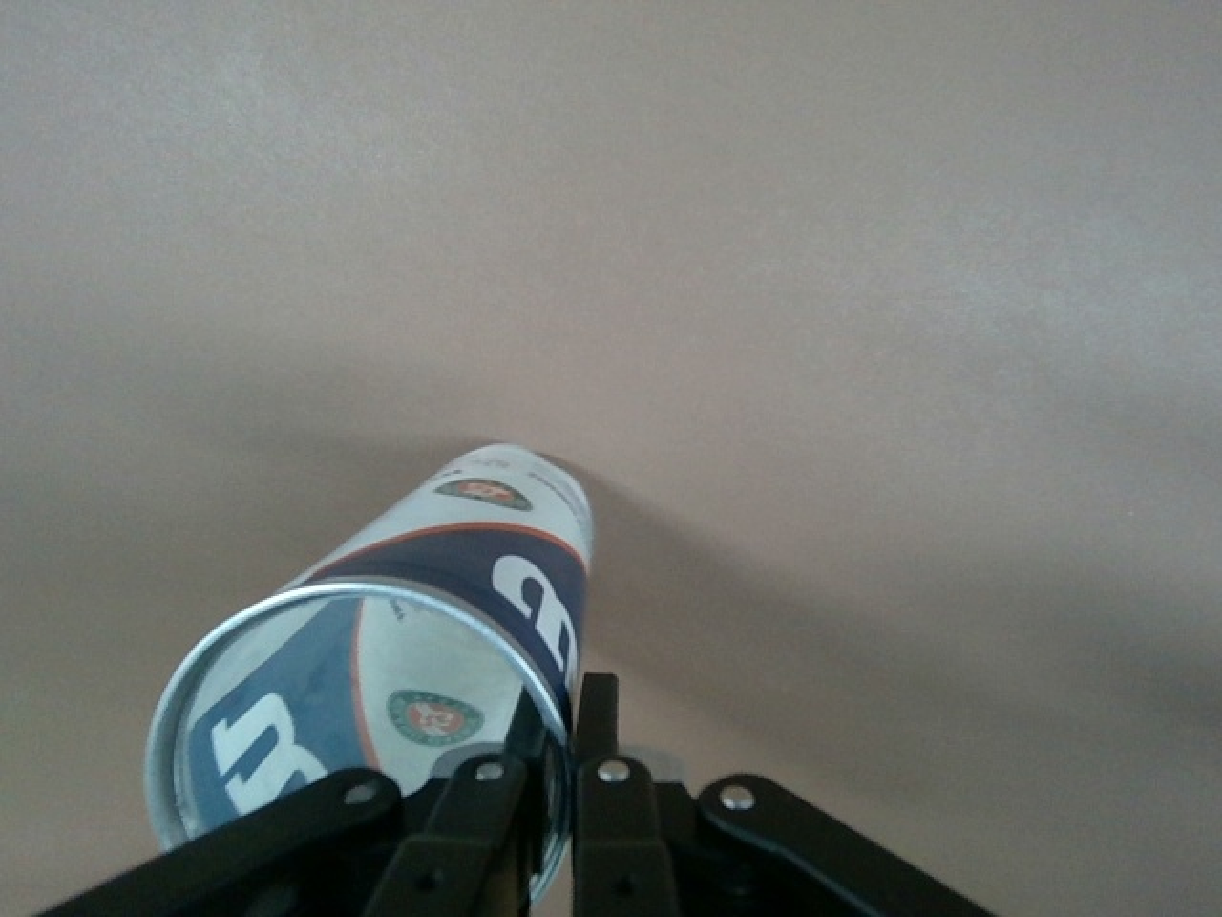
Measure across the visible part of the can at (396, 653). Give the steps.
Physical span ~ 6.7 cm
Edge pixels: (215, 629), (574, 677)
Apparent span = sqrt((574 - 215)**2 + (677 - 629)**2) = 362 px
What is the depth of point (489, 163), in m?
0.314
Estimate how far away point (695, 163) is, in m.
0.309
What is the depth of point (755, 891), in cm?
10.7
